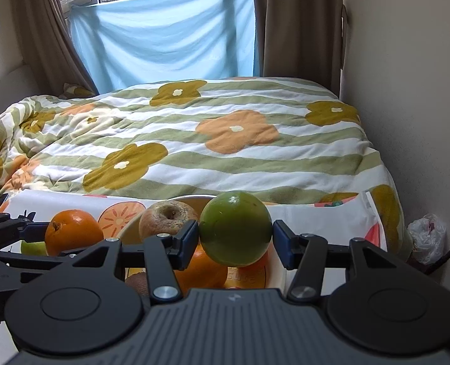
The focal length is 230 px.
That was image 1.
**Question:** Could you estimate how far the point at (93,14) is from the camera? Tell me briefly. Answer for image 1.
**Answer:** Roughly 1.100 metres from the viewpoint.

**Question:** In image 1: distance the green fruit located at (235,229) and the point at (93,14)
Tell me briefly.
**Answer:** Looks like 1.767 metres.

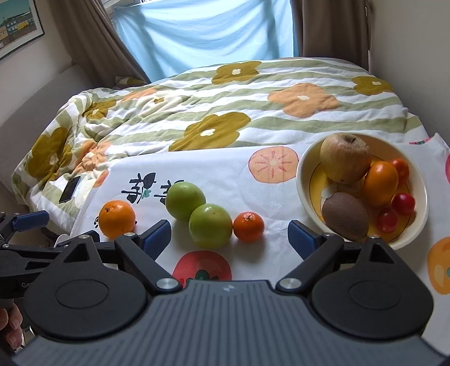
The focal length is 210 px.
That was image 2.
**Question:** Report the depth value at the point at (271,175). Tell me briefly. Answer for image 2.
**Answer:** Maybe 0.311 metres.

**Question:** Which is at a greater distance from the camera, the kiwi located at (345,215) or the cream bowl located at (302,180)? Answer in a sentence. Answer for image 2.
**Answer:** That's the cream bowl.

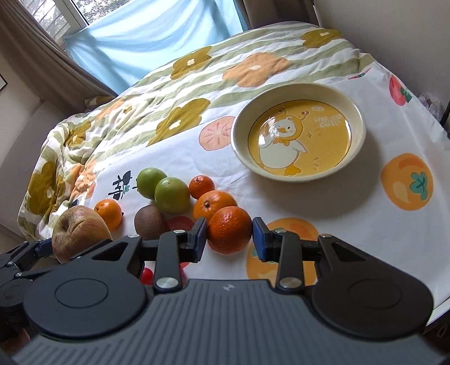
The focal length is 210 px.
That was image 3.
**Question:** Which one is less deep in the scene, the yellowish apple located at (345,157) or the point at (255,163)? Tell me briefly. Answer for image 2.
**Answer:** Should be the yellowish apple located at (345,157).

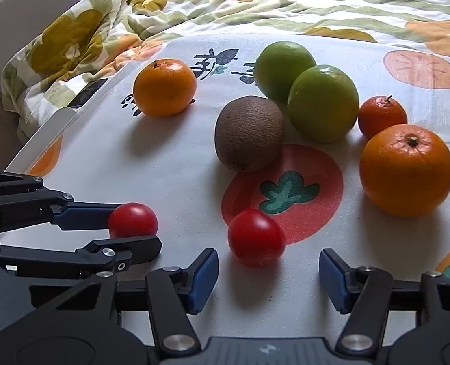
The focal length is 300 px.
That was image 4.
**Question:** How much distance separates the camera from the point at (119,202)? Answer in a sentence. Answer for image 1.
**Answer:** The camera is 0.356 metres from the point at (119,202).

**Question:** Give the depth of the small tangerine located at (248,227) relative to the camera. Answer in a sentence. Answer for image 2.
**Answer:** I'd estimate 0.234 metres.

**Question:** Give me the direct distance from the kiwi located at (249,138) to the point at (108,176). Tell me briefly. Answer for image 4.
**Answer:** Roughly 0.135 metres.

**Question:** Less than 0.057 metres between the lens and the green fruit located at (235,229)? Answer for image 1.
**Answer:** nope

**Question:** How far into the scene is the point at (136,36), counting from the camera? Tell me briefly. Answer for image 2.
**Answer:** About 1.265 metres.

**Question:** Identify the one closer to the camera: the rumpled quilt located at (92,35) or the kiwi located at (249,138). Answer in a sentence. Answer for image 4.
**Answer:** That's the kiwi.

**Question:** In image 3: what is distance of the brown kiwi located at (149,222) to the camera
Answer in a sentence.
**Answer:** It's 0.281 metres away.

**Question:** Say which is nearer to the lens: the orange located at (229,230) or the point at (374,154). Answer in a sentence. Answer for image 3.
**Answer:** That's the orange located at (229,230).

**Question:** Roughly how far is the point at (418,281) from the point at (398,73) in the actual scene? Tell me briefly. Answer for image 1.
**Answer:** Estimated: 0.947 metres.

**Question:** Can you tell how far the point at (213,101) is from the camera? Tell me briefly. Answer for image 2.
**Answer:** 0.909 metres from the camera.

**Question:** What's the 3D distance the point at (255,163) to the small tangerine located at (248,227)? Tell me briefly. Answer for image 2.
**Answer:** ~0.129 metres

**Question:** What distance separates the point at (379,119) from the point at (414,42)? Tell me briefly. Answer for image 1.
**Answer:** About 0.410 metres apart.

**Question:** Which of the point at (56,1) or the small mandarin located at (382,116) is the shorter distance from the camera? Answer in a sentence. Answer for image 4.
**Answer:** The small mandarin located at (382,116) is closer.

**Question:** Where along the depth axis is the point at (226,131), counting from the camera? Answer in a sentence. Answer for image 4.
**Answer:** I'd say 0.207 metres.

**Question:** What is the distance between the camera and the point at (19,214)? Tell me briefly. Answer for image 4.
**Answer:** Depth: 0.147 metres.

